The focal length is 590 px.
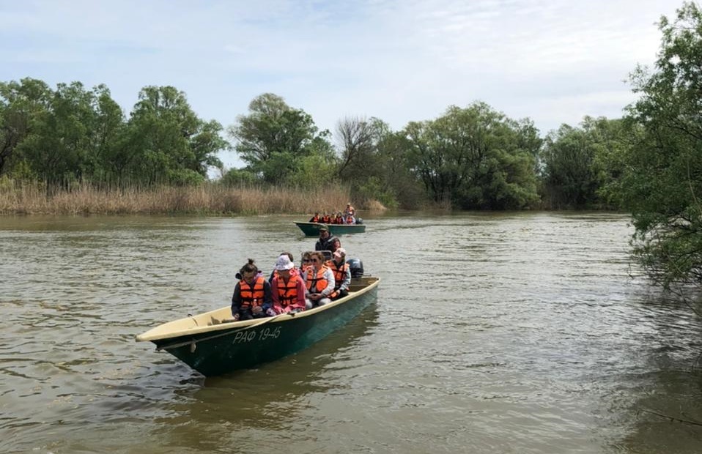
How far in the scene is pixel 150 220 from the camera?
36656mm

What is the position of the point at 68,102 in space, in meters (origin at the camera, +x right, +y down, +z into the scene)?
(-25.16, -11.06, 52.91)

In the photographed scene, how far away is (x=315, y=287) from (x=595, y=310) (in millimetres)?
5555

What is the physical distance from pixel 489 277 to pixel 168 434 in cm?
1107

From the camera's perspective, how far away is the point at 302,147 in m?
74.4

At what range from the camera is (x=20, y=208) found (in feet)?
124

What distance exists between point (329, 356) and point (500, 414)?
284cm

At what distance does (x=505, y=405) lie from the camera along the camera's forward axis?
658 centimetres

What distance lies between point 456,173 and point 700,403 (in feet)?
209

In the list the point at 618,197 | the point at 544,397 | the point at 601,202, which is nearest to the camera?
the point at 544,397

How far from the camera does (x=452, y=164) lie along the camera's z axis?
68.9 metres

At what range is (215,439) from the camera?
224 inches

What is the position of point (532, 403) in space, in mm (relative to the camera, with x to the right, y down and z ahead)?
(2025, 1968, 6633)

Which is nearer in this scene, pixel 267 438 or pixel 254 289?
pixel 267 438

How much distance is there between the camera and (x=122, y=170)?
2258 inches

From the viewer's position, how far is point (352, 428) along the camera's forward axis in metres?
6.00

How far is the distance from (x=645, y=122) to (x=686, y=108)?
931 millimetres

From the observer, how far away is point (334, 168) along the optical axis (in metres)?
64.9

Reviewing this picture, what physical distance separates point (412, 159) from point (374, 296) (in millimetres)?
60719

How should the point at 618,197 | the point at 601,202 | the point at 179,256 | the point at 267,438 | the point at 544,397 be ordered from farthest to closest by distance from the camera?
the point at 601,202
the point at 179,256
the point at 618,197
the point at 544,397
the point at 267,438

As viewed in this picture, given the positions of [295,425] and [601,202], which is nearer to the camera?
[295,425]

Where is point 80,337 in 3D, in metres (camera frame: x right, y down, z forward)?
(-4.12, 1.68, 9.04)

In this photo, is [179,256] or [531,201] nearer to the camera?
[179,256]
